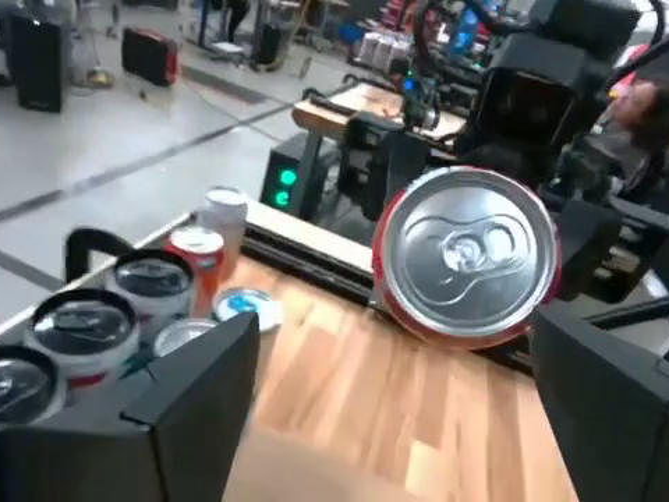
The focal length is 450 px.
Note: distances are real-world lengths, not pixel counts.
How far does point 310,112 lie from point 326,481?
4.815ft

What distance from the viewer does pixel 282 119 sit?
4498 millimetres

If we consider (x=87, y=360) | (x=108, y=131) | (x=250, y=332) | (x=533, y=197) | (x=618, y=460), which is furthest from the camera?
(x=108, y=131)

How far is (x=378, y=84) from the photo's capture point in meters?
2.280

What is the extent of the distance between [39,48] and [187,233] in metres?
3.206

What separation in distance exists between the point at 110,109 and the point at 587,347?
3.936 metres

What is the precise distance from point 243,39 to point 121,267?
5.661 metres

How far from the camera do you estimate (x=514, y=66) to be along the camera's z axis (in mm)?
228

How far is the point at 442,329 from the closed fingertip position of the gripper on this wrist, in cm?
4.4

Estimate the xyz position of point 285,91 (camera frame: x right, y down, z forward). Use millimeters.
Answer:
(-541, -1751, 4969)

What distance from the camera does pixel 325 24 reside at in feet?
16.590

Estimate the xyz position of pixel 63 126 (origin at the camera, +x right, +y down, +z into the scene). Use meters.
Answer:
(-1.764, -0.812, 2.946)

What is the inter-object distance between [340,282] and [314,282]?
42 millimetres

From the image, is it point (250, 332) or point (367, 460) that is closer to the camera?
point (250, 332)

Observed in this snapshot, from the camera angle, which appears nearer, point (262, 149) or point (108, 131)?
point (108, 131)

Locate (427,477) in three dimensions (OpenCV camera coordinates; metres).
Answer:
(0.097, 0.238, 0.468)

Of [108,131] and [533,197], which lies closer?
[533,197]

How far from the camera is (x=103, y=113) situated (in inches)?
130.84

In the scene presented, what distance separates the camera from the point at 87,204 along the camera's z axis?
2291mm

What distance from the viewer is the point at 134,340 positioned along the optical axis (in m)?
0.268

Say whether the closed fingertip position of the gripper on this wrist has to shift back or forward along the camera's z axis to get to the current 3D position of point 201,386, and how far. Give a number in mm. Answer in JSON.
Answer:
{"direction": "back", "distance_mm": 36}

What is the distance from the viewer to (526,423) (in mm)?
580

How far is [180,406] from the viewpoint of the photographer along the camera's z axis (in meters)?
0.067

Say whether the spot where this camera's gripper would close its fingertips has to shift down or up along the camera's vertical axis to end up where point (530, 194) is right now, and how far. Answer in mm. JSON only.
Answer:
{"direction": "up", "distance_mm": 38}

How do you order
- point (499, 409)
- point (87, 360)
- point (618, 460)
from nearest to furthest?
point (618, 460) < point (87, 360) < point (499, 409)

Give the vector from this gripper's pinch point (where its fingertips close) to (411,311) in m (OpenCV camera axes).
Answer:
(0.014, 0.000, 0.040)

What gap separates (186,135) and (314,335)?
318.2cm
